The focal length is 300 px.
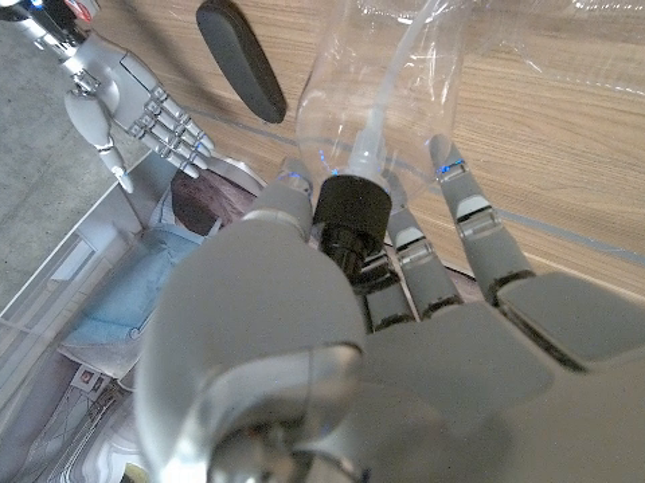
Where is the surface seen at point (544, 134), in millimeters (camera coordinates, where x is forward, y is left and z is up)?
(279, -214, 94)

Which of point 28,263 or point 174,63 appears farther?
point 28,263

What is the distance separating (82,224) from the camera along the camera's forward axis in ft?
2.721

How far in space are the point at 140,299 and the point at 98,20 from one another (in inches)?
20.70

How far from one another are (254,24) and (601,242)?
19.34 inches

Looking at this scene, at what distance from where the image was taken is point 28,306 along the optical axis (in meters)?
0.786

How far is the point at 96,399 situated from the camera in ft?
2.388

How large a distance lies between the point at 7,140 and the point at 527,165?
1070 mm

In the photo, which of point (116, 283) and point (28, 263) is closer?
point (116, 283)

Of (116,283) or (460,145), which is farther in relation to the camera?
(116,283)

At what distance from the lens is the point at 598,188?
29.9 centimetres

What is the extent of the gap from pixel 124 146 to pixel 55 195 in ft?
0.703

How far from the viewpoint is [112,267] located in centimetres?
86.2

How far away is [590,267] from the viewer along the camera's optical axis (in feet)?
1.408

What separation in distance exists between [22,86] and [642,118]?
1.103m

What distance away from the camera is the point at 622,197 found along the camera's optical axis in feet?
0.964

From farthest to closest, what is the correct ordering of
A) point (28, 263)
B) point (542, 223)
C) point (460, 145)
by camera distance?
point (28, 263) > point (542, 223) > point (460, 145)

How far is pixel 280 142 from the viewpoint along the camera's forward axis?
1.870 feet

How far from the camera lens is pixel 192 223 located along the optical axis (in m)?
0.780

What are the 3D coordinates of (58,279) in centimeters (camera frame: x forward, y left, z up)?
(81.3, 68.5, -9.3)

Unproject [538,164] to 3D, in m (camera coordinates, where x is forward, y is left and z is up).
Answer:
(0.313, -0.233, 0.076)

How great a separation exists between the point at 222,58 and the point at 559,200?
439 mm

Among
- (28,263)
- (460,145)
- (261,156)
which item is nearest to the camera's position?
(460,145)
